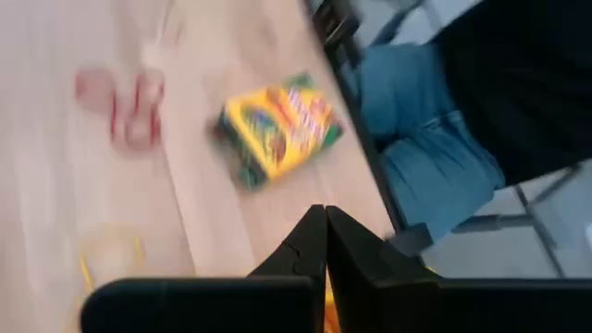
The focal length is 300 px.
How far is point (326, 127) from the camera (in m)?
0.28
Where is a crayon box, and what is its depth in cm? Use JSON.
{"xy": [277, 129], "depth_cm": 25.6}
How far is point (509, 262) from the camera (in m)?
1.22
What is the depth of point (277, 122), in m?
0.26
